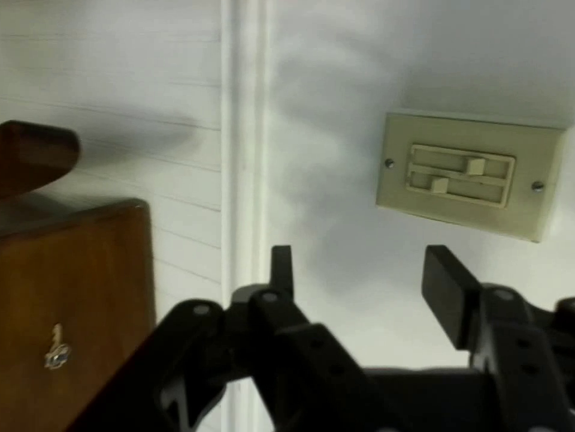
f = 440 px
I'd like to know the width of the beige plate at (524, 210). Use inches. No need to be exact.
3 inches
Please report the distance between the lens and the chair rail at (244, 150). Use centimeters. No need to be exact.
43 centimeters
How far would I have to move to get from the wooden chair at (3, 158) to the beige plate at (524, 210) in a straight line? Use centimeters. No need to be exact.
31 centimeters
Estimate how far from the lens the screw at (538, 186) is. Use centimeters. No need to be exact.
27 centimeters
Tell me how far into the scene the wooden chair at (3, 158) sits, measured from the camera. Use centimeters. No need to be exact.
24 centimeters
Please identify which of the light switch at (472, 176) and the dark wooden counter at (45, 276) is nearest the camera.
the light switch
